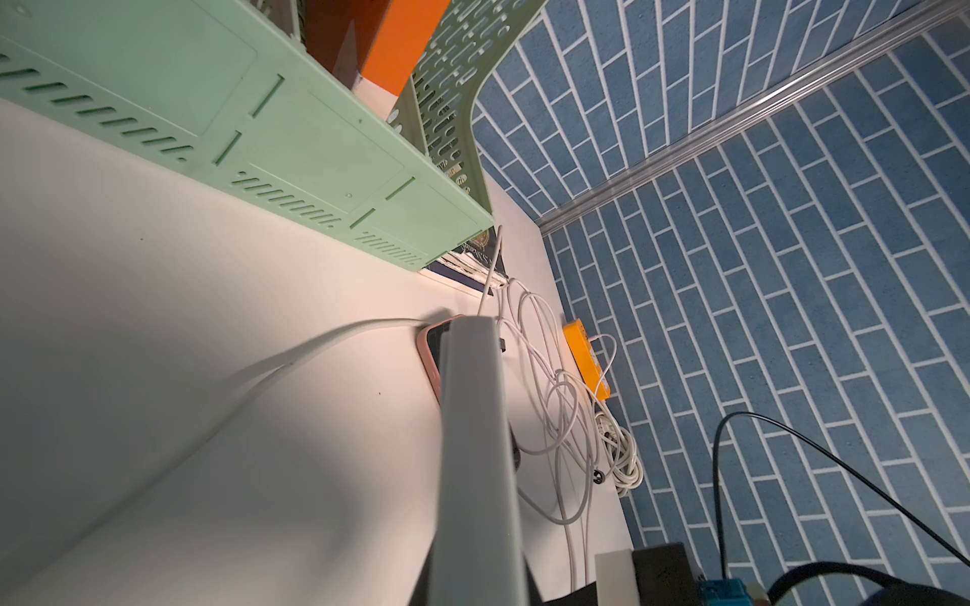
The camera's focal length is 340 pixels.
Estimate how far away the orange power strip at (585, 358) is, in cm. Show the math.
True size: about 15.3 cm
Edges: (570, 323), (603, 400)
Size in the image = sqrt((603 - 570)^2 + (400 - 323)^2) = 84 px
Depth = focal length * true size / size in the image = 340 * 15.3 / 84 = 61.9 cm
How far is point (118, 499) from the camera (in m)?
0.114
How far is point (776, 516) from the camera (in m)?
0.546
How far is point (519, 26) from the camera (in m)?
0.263
